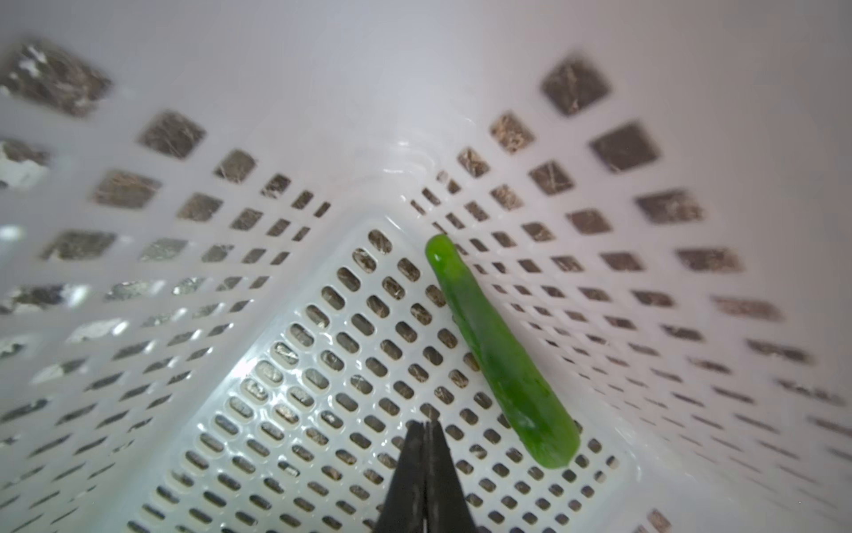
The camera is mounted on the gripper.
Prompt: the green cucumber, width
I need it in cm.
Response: 1.9

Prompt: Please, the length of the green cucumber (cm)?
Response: 10.0

